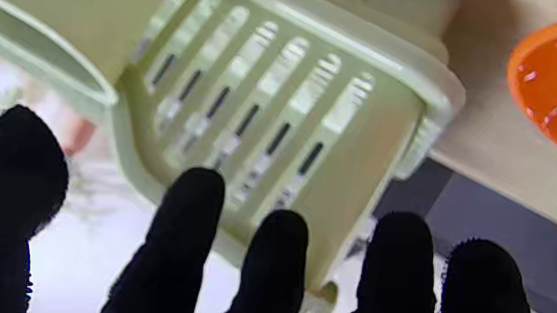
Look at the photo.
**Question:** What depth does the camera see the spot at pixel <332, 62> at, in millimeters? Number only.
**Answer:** 268

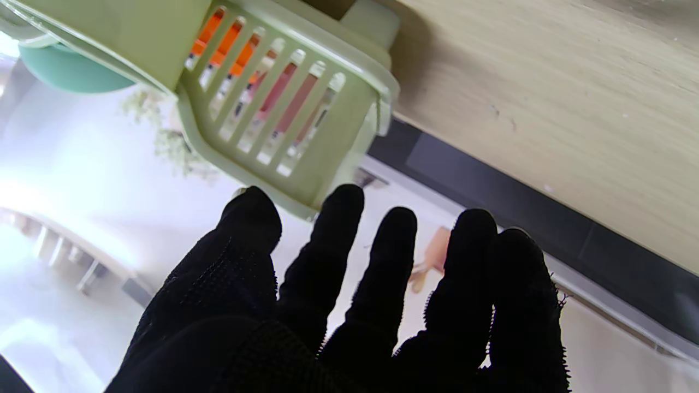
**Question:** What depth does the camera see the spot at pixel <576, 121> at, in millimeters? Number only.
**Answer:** 257

